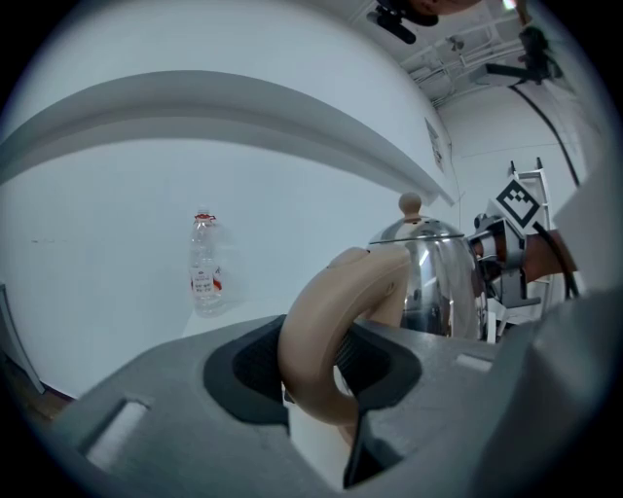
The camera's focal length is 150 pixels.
1. whether the spot at pixel [417, 140] is farther from the viewer than the spot at pixel [292, 337]
Write 1 for yes and 0 for no.
1
2. Which one is farther, camera-wise: the spot at pixel [380, 205] or the spot at pixel [319, 168]?
spot at pixel [380, 205]
3. Could you estimate how far the spot at pixel [243, 187] is from the camera? (in centimeters) Leave out the unit.
44
4. Which has the larger depth value, the spot at pixel [189, 306] or the spot at pixel [333, 119]?
spot at pixel [333, 119]
